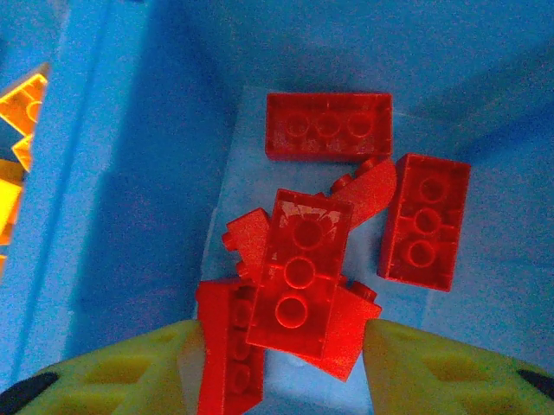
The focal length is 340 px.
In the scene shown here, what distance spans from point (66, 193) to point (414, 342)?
0.092 m

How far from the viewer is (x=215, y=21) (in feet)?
0.426

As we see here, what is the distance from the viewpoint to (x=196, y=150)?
14.5 cm

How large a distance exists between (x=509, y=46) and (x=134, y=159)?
0.132 meters

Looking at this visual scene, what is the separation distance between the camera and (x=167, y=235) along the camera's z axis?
135 millimetres

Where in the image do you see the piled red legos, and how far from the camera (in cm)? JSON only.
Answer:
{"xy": [299, 272], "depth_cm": 13.8}

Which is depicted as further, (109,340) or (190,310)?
(190,310)

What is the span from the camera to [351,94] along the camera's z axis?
16.9 cm

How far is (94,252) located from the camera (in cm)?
9.0

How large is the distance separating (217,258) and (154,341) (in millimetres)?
115

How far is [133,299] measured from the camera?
11.7 centimetres

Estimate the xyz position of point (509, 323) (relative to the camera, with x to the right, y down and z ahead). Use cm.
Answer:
(8.1, 4.0, 11.7)

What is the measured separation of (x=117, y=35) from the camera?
0.090m

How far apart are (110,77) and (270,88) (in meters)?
0.116

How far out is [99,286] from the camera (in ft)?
0.314

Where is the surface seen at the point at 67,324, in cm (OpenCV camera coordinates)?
(-5.4, 2.9, 8.5)

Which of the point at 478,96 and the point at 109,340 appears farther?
the point at 478,96

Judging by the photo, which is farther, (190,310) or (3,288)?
(190,310)
